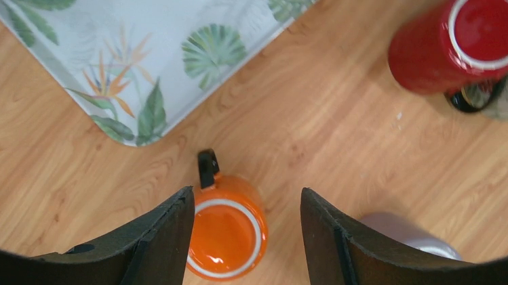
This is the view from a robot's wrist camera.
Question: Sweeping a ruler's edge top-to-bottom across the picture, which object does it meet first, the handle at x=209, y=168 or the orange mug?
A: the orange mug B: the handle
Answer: B

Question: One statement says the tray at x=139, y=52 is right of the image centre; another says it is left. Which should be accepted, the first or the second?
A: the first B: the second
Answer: B

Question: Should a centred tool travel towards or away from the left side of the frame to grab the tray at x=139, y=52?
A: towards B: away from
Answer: A

